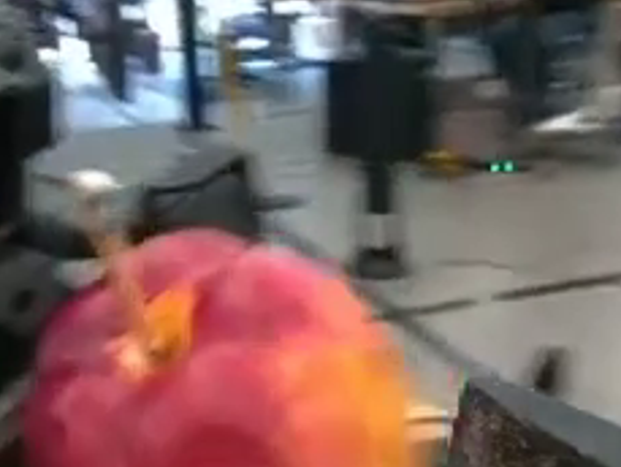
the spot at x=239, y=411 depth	152 mm.
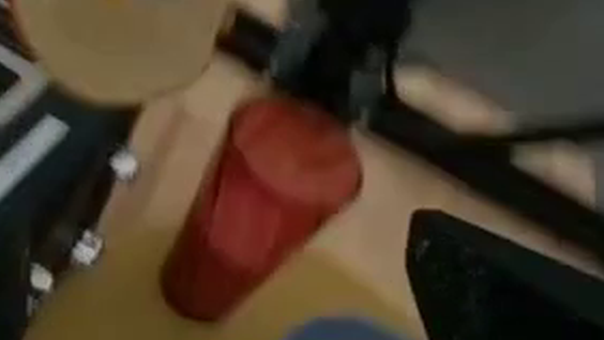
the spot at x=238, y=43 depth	749 mm.
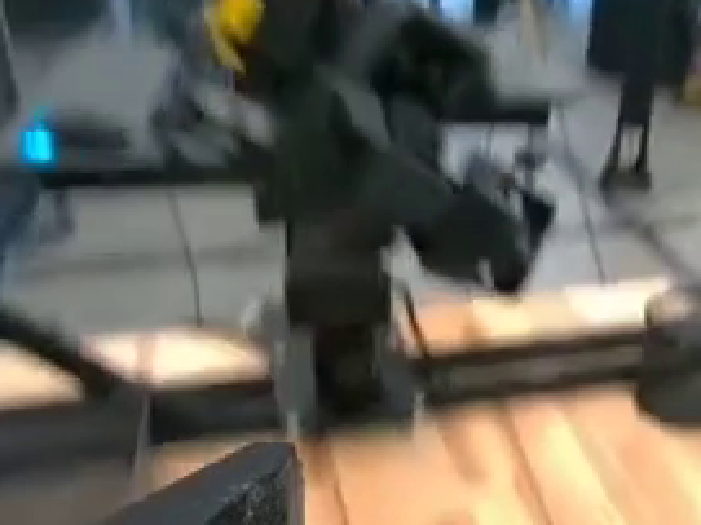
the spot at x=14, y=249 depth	1919 mm.
